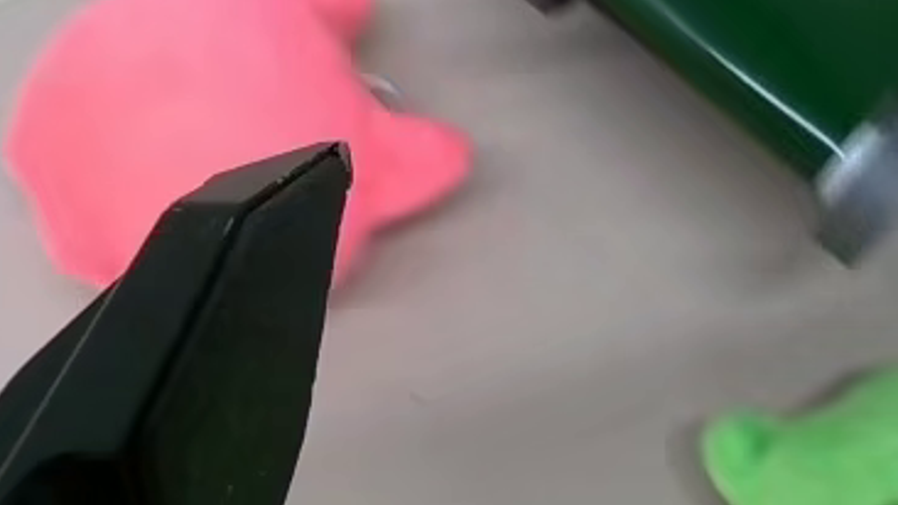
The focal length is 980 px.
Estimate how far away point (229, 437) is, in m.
0.072
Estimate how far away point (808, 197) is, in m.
0.210
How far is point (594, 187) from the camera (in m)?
0.267
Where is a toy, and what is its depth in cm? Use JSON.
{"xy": [190, 74], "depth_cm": 21.6}
